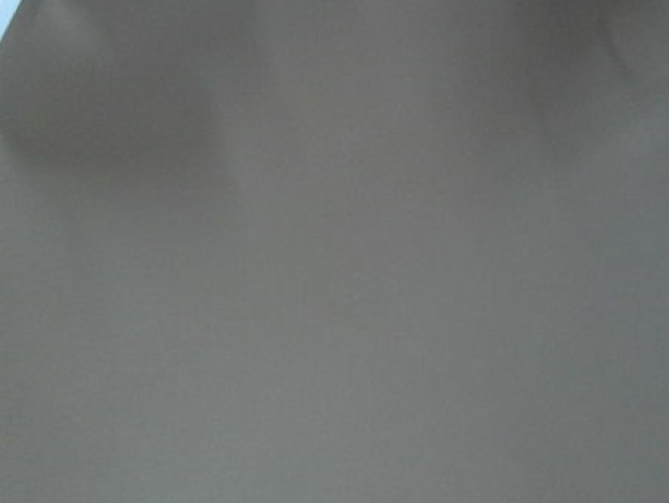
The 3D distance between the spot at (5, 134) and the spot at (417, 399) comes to 23.3 centimeters.
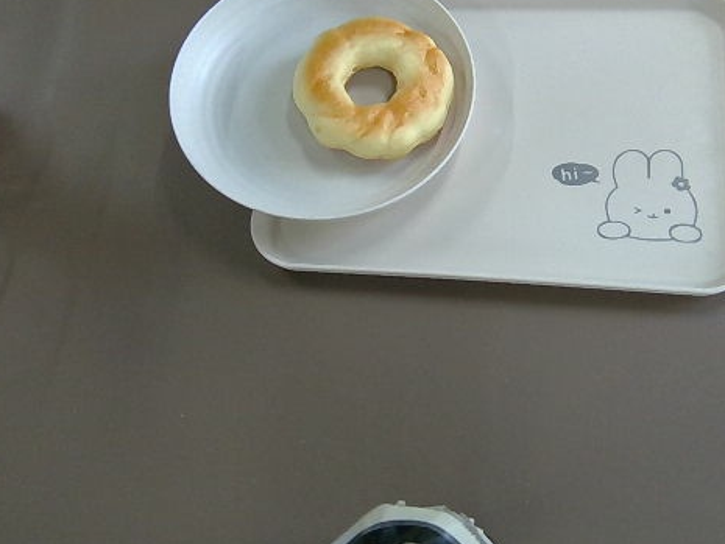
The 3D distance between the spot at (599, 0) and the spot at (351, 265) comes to 25.3 centimeters.
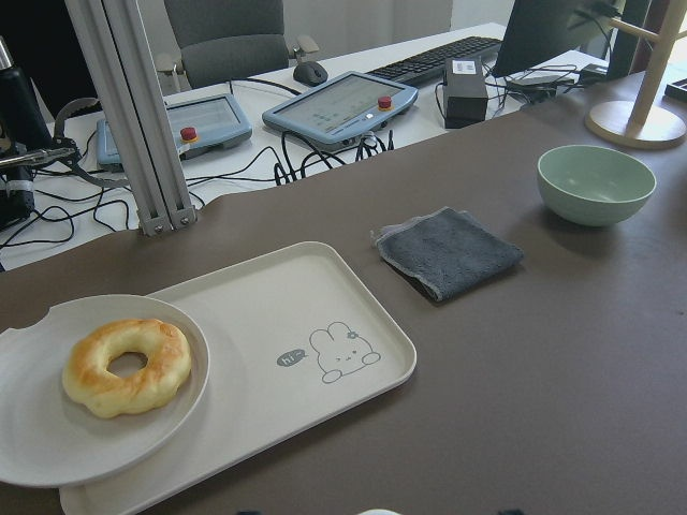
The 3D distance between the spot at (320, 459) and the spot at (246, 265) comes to 24.4 centimeters.
